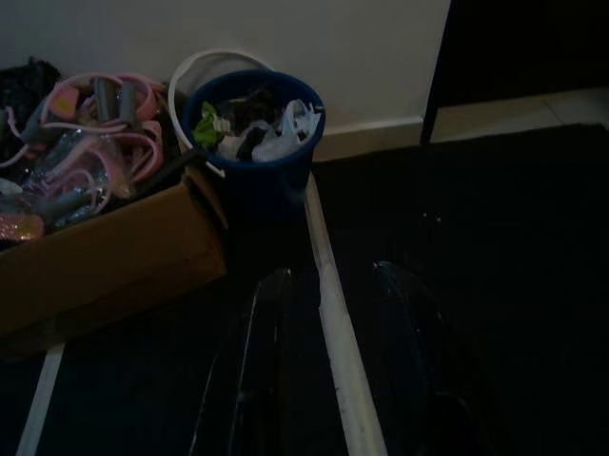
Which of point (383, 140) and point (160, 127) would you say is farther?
point (383, 140)

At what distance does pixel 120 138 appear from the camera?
2.432 feet

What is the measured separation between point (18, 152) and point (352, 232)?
2.361ft

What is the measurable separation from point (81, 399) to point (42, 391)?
9.6 centimetres

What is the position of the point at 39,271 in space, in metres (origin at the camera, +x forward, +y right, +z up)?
(0.665, -0.447, -0.084)

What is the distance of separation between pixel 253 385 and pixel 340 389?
779 mm

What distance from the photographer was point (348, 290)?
35.75 inches

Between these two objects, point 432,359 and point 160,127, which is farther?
point 160,127

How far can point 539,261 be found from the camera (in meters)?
0.925

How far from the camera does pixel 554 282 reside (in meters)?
0.893

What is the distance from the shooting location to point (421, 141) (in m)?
1.182

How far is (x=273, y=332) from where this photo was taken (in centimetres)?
7.6

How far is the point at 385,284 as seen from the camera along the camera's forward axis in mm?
96

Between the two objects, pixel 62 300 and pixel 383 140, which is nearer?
pixel 62 300

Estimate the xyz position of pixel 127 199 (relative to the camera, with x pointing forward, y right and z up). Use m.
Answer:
(0.681, -0.305, 0.037)

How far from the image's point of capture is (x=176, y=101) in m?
0.871

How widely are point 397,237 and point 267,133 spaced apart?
41.0 centimetres

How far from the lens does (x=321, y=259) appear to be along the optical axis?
96.0cm

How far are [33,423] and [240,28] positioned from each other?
3.028ft

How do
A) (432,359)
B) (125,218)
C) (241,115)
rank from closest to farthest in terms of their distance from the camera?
(432,359), (125,218), (241,115)

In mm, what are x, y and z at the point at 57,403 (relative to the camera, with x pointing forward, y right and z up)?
(813, -509, -375)

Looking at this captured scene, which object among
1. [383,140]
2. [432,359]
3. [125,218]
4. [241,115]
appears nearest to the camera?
[432,359]

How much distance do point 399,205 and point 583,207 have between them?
1.547 feet
